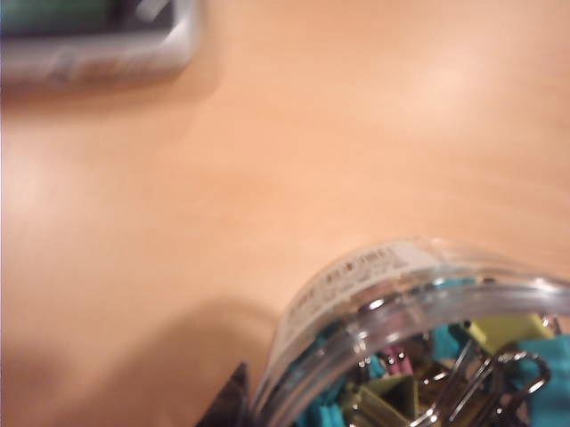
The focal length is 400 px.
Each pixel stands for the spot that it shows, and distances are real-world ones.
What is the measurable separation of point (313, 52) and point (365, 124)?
0.069m

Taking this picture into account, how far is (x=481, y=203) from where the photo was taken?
1.014 ft

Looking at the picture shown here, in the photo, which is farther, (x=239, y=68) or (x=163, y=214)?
(x=239, y=68)

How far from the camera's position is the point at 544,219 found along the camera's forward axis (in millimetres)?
316

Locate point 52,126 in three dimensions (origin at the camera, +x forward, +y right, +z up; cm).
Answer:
(26.1, -15.4, 5.6)

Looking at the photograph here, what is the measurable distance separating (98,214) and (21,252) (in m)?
0.046

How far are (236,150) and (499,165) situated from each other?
0.679 feet

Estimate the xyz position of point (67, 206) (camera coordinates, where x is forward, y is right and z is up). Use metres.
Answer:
(0.251, -0.139, 0.005)

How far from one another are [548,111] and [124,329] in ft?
1.214

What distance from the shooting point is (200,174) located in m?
0.272

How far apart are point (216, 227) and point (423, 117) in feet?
0.602

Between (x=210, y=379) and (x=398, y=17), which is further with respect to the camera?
(x=398, y=17)

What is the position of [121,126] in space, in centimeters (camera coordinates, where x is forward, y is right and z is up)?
(27.0, -11.4, 5.8)

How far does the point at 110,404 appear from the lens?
0.746ft

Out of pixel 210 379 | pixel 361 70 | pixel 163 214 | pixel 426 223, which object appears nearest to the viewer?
pixel 210 379

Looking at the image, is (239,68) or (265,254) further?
(239,68)

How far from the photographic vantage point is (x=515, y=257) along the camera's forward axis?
0.301 m

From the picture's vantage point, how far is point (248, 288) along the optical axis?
0.849 feet

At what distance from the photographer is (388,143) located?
0.308m

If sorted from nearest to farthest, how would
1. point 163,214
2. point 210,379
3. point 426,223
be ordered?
point 210,379 < point 163,214 < point 426,223

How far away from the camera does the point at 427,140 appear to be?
1.034 ft

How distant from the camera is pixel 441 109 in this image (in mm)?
326

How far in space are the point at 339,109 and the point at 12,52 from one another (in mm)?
215
